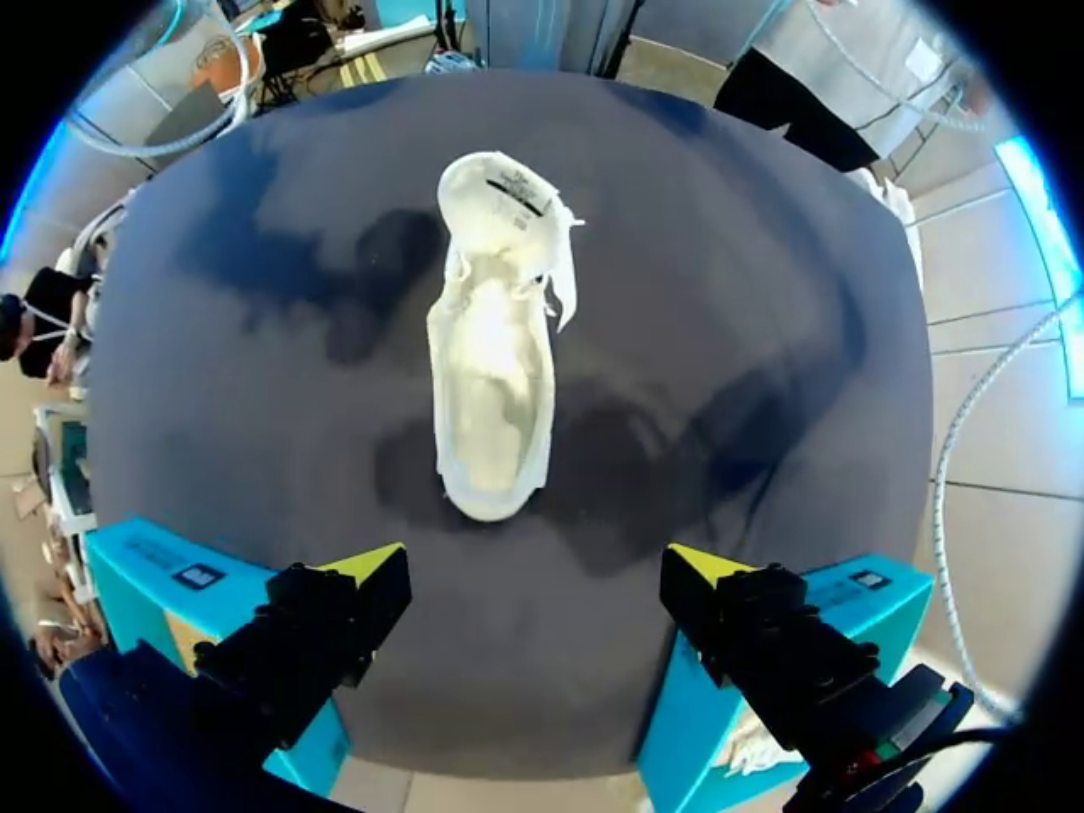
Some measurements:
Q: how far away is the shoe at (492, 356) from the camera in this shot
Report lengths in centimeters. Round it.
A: The estimated depth of the shoe at (492, 356) from the camera is 22 cm.
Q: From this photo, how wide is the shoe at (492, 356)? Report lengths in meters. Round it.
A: From the image, the width of the shoe at (492, 356) is estimated at 0.07 m.
